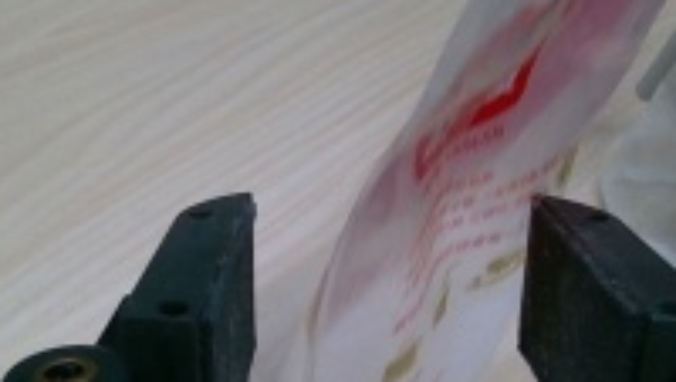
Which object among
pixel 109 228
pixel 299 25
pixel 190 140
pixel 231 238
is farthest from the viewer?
pixel 299 25

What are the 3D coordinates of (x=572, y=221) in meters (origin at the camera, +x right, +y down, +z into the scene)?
(0.033, 0.004, 0.104)

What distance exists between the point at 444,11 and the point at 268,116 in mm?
150

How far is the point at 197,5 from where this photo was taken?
41.0 centimetres

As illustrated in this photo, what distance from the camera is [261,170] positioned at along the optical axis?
33.3 cm

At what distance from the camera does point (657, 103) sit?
31.6cm

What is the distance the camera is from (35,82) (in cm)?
34.7

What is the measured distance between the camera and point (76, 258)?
11.15 inches

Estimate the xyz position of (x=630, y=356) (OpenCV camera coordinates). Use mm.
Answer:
(32, 18, 79)

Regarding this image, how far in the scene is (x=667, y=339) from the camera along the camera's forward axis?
0.255ft

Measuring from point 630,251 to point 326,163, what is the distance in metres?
0.253

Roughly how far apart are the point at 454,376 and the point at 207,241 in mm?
100

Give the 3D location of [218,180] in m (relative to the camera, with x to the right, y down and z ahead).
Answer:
(-0.052, -0.004, 0.324)

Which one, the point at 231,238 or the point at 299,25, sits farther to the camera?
the point at 299,25

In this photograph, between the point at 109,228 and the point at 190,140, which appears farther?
the point at 190,140

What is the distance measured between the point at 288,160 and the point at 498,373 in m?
0.134

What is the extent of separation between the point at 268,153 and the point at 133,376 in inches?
10.38

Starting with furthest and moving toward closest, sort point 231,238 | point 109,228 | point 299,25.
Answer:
point 299,25, point 109,228, point 231,238

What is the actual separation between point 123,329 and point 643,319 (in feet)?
0.186

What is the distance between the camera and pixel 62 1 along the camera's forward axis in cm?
39.1

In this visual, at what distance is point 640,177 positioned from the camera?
32.6cm

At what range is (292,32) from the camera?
40.8 centimetres
